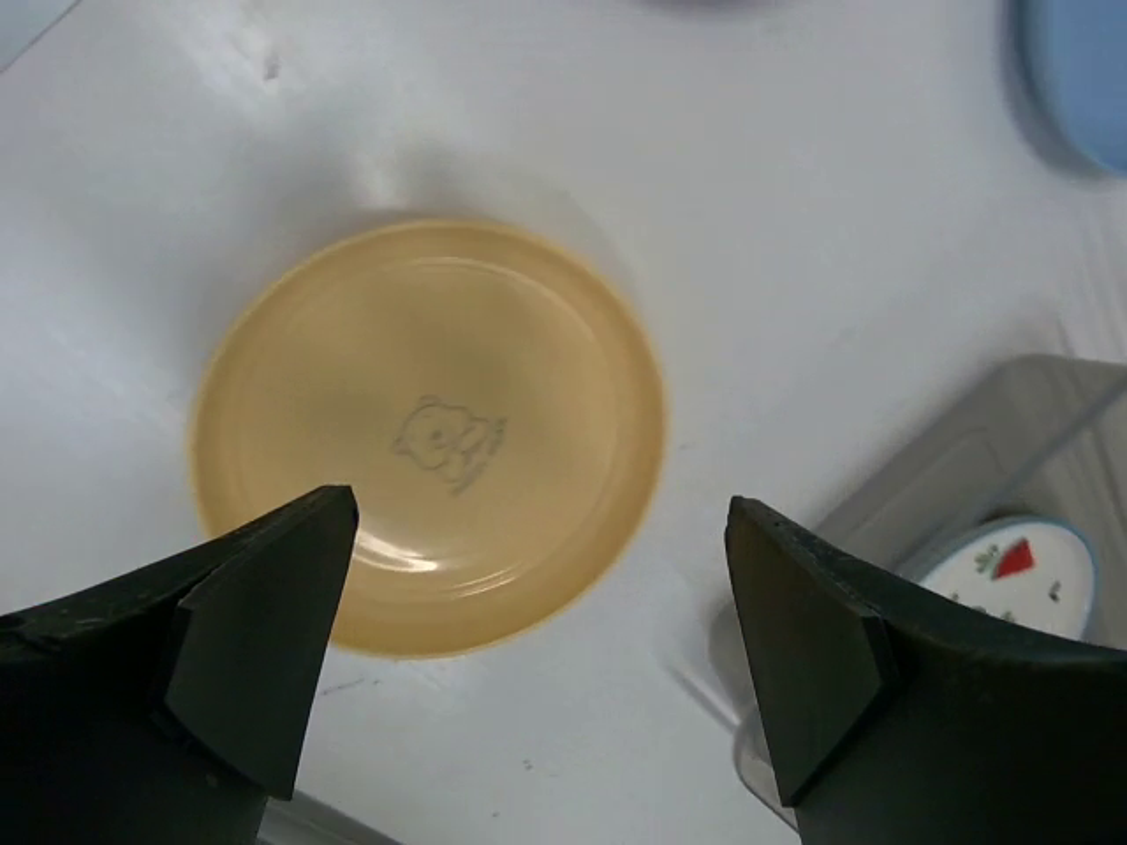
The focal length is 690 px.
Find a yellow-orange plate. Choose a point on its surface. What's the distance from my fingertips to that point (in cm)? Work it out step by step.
Where the fingertips would meet: at (535, 506), depth: about 14.9 cm
Yellow-orange plate: at (444, 368), depth: about 29.5 cm
Ahead = object depth - fingertip depth = 29.5 - 14.9 = 14.6 cm
Right of the fingertips: about -4.4 cm
Down from the fingertips: about -4.2 cm
Total distance = sqrt(ahead^2 + right^2 + down^2) = sqrt(14.6^2 + (-4.4)^2 + (-4.2)^2) = 15.8 cm
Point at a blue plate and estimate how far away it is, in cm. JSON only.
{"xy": [1075, 39], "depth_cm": 33.1}
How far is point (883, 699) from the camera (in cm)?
7.5
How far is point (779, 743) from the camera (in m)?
0.111
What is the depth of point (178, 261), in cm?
25.2
